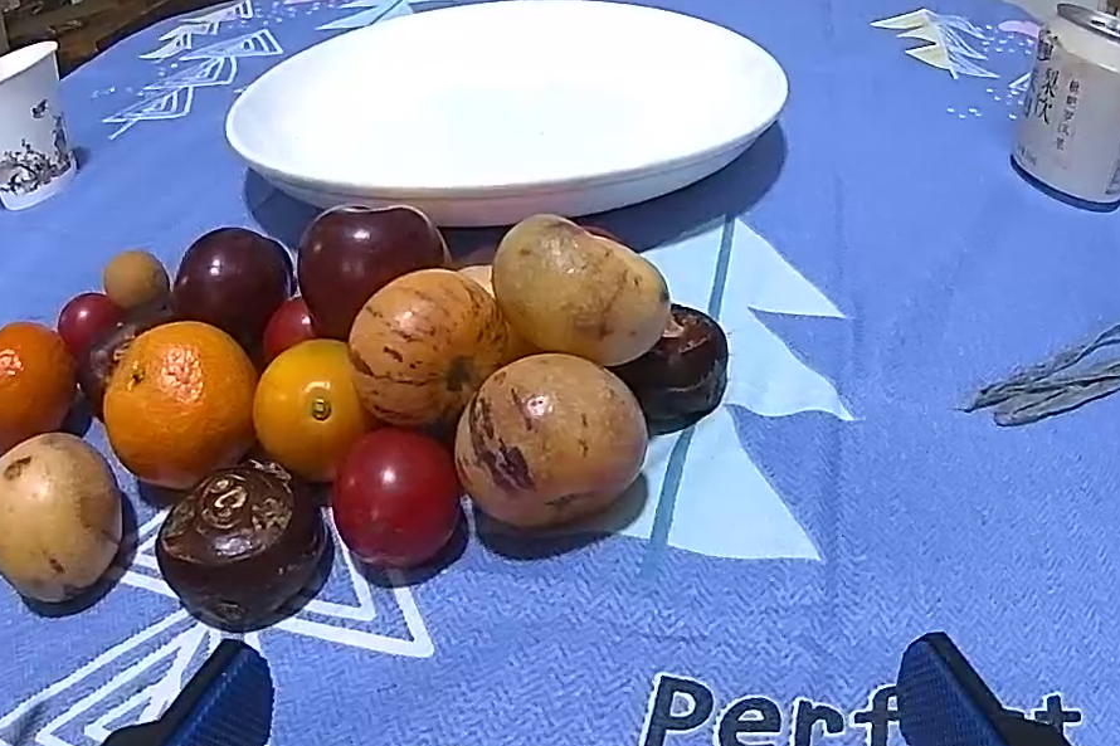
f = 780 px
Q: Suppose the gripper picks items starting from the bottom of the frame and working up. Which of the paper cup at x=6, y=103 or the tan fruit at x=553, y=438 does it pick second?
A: the paper cup
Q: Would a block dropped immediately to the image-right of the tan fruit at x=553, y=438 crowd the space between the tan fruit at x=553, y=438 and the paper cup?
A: no
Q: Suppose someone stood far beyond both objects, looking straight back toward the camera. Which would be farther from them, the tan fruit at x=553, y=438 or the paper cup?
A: the tan fruit
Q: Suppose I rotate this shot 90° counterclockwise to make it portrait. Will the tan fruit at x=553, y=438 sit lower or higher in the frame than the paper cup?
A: higher
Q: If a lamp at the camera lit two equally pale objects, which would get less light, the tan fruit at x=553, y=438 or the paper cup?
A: the paper cup
